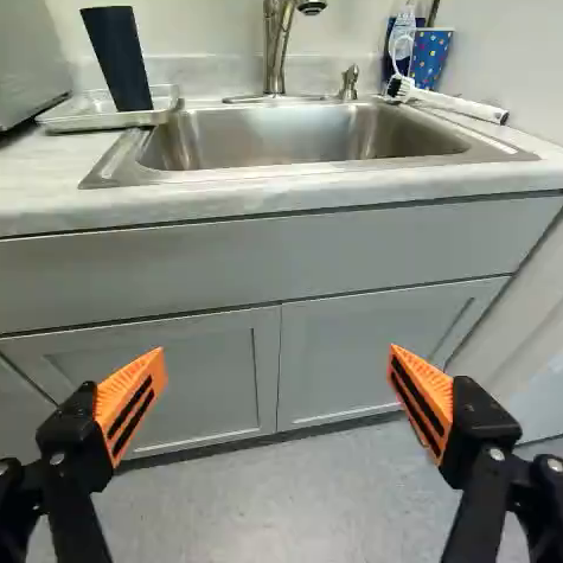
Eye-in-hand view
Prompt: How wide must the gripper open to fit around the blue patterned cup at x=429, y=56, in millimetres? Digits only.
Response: 79

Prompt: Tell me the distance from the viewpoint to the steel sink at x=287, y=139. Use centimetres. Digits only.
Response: 74.2

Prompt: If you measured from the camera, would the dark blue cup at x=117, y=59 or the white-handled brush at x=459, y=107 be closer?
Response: dark blue cup

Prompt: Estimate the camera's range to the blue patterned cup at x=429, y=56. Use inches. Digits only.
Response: 25.7

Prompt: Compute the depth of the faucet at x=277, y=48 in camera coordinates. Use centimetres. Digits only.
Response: 62.4

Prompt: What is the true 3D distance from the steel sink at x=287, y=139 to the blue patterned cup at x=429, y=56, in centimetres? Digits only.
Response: 37.4

